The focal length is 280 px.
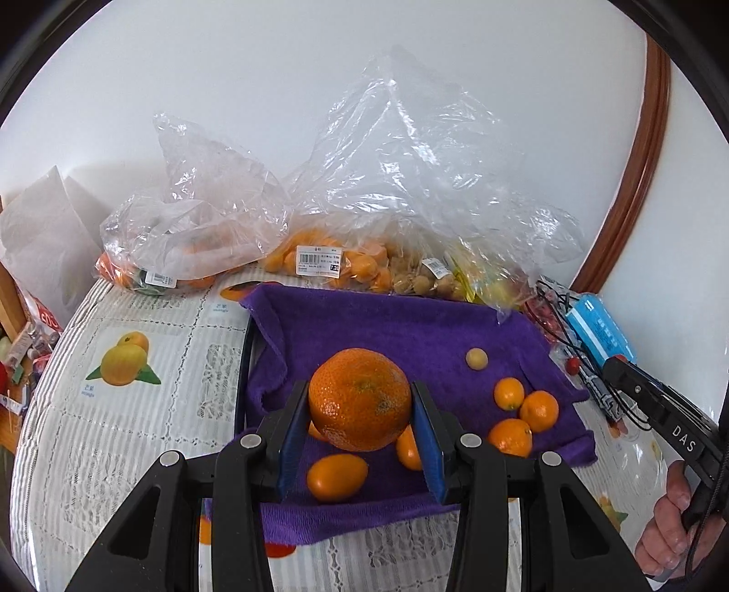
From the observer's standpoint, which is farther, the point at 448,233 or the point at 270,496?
the point at 448,233

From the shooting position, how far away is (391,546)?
144mm

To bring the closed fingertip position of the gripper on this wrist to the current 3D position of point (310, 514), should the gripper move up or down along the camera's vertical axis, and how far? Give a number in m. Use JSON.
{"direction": "down", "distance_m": 0.074}

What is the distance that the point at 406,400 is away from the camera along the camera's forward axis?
3.97 inches

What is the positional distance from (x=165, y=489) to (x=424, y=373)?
0.247 meters

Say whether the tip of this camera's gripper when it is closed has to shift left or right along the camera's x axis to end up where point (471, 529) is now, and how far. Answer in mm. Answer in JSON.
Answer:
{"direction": "right", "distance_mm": 24}

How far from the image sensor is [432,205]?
167mm

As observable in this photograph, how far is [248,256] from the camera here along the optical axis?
20.3 cm

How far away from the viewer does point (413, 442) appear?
0.181 metres

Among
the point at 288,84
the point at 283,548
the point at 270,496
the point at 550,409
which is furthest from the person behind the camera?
the point at 288,84

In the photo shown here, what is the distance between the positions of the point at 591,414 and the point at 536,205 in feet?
0.971

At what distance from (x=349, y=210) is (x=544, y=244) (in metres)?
0.158

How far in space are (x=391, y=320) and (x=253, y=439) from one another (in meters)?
0.242

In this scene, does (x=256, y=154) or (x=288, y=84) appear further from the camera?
(x=256, y=154)

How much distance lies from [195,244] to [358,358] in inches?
7.85

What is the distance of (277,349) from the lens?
0.227m

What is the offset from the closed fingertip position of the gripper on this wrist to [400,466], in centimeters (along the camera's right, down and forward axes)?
(3.1, 8.0, 5.9)

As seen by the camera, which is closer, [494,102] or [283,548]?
[283,548]

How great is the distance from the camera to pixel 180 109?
0.820 feet

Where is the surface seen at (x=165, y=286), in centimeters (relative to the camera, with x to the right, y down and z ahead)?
(-20.0, -3.1, 23.6)

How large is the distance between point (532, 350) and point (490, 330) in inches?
2.45

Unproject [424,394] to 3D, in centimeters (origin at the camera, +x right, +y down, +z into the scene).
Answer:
(2.4, 2.9, 10.0)

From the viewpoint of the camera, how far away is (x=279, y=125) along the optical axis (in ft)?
0.998

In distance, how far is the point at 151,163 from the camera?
28.8 centimetres

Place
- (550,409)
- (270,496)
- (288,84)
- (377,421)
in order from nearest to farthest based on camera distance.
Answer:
1. (270,496)
2. (377,421)
3. (550,409)
4. (288,84)

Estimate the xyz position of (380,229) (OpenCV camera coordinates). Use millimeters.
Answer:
(23, -96, 300)

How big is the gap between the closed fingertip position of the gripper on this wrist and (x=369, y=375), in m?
0.033
